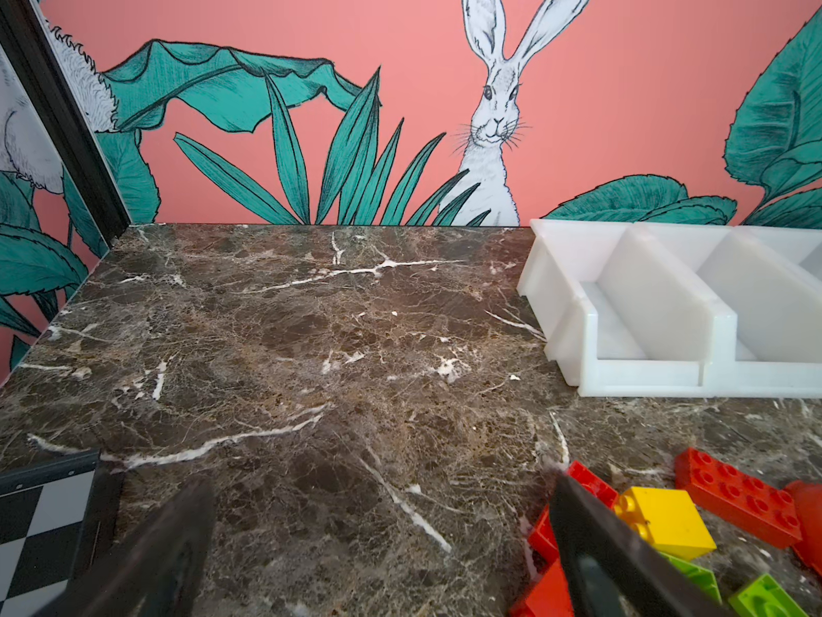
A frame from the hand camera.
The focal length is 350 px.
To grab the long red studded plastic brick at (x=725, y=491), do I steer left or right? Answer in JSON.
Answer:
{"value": "right"}
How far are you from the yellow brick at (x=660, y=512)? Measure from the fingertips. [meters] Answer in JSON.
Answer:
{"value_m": 0.24}
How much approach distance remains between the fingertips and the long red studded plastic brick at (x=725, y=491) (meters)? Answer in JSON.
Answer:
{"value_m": 0.10}
